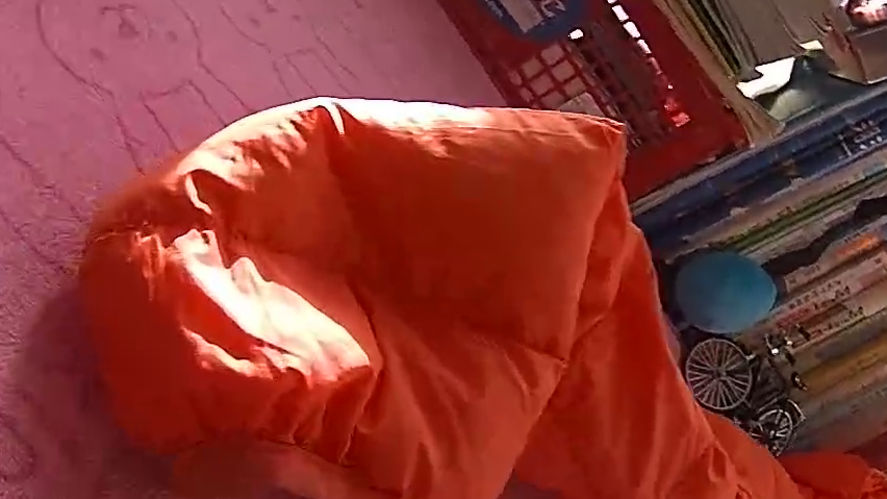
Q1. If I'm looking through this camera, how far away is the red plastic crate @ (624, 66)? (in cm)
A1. 53.4 cm

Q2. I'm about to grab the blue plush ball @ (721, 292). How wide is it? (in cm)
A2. 8.2 cm

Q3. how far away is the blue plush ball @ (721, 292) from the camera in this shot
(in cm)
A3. 59.0 cm

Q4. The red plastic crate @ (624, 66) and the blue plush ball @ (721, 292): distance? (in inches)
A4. 7.3 in

